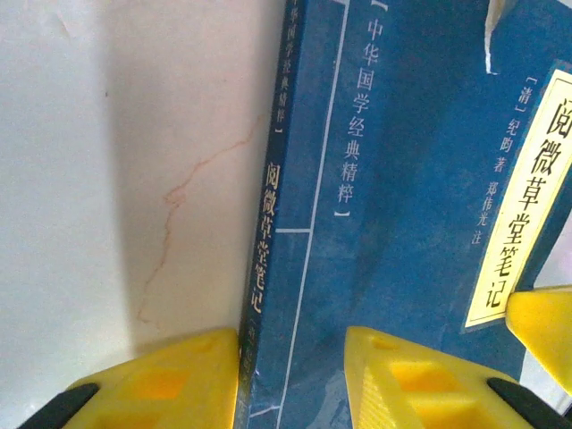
* **3D dist the spot at pixel (107, 250) to the spot at pixel (424, 238):** 3.3 inches.
* **3D dist the spot at pixel (314, 324) to the spot at pixel (47, 226):** 2.5 inches.
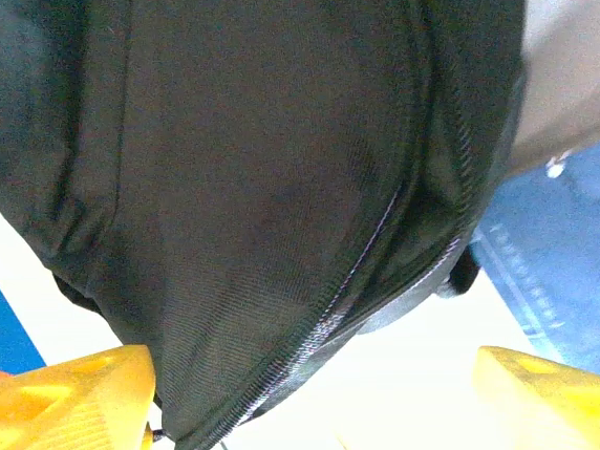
* **3D dist the spot at pixel (163, 131) to the spot at pixel (408, 427):** 9.8 inches.
* **3D dist the spot at pixel (13, 442) to the spot at pixel (20, 325):** 29.2 inches.
